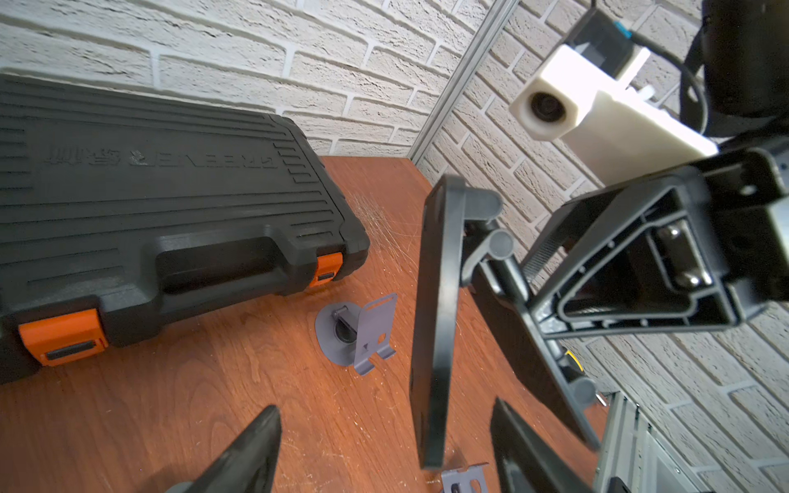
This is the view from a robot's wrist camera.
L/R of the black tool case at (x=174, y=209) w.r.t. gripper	left
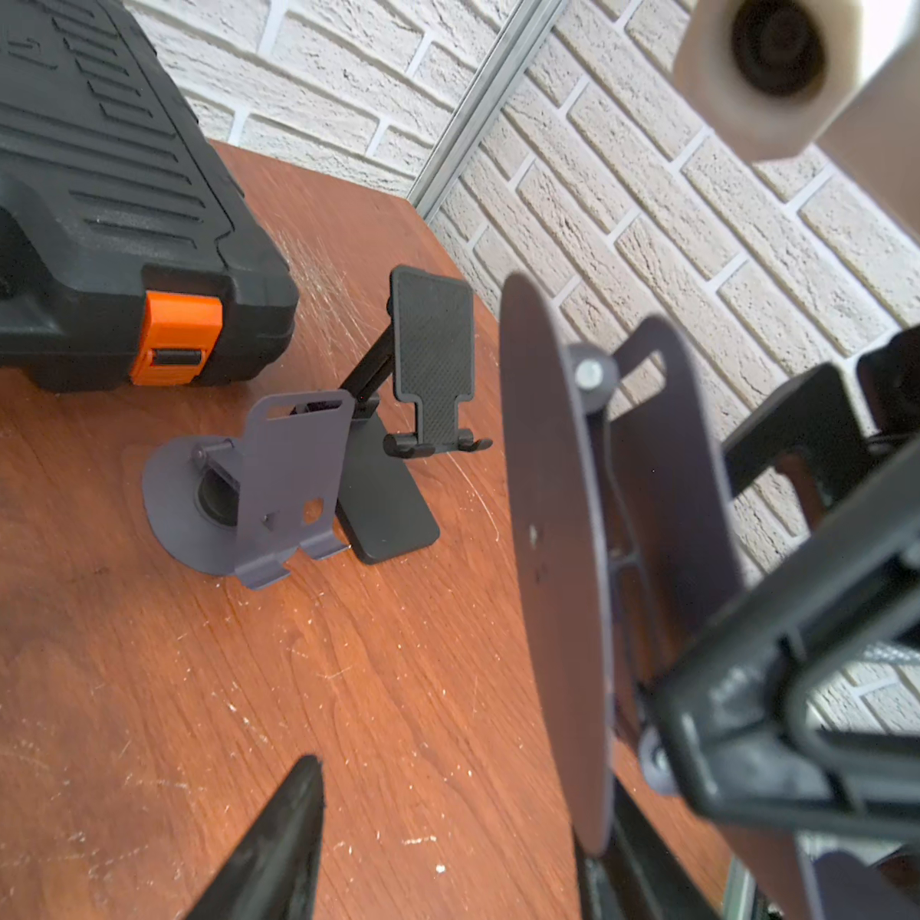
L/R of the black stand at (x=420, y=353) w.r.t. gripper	left
